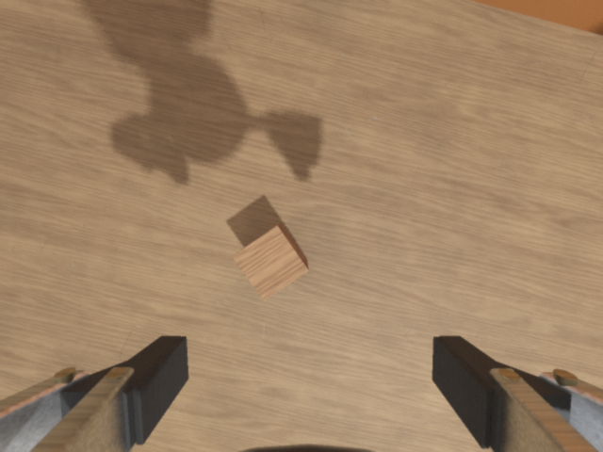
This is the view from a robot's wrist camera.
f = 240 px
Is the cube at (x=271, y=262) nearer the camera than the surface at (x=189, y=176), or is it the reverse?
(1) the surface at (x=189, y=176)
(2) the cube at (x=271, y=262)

2

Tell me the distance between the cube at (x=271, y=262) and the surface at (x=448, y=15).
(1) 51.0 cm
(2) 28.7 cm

2

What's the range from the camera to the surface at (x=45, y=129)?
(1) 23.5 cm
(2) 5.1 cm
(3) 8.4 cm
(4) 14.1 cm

1

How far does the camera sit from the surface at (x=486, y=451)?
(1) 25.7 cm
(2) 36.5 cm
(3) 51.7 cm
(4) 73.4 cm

1

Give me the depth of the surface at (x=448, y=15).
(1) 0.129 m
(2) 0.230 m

2

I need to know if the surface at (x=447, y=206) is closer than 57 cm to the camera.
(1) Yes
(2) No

1

